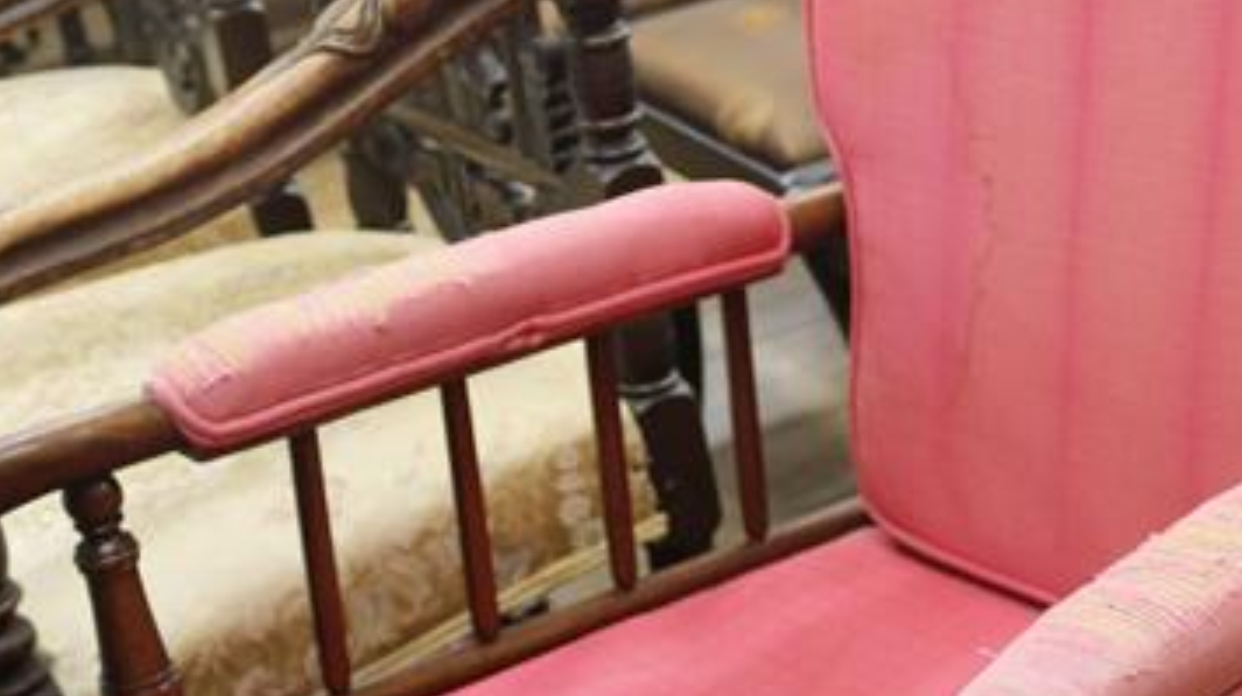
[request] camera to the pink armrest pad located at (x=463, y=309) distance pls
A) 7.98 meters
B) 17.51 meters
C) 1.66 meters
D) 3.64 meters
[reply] C)
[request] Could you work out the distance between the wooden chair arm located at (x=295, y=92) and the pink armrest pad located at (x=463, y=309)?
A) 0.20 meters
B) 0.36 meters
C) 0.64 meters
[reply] B)
